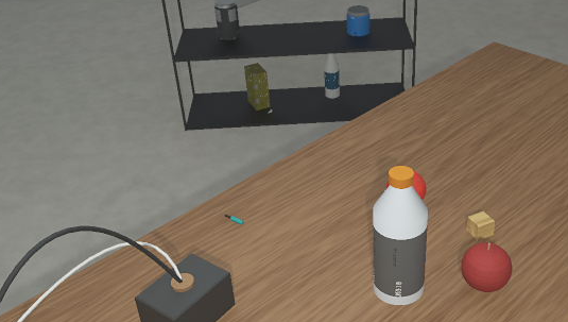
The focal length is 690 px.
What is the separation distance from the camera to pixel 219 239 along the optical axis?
103.5 cm

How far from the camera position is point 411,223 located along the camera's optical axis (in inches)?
32.42

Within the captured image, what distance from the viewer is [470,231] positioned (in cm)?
99.5

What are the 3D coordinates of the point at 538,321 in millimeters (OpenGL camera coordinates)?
(320, -202, -852)

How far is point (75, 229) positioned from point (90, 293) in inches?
11.15

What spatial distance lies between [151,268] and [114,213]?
1380 millimetres

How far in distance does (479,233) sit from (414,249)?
0.177 m

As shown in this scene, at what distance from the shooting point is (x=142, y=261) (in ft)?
3.306

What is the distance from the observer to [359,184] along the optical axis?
1.124 metres

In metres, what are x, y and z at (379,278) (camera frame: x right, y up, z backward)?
(0.124, -0.152, -0.889)

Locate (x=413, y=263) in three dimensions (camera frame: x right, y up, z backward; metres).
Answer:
(0.162, -0.128, -0.858)

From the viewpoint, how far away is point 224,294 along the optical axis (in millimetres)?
893

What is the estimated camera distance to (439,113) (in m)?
1.294

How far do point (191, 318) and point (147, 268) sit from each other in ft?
0.554

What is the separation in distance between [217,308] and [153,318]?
3.15 inches

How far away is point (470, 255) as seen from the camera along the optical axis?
0.884 m

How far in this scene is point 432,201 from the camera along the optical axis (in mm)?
1071

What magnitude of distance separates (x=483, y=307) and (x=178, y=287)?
0.388 m
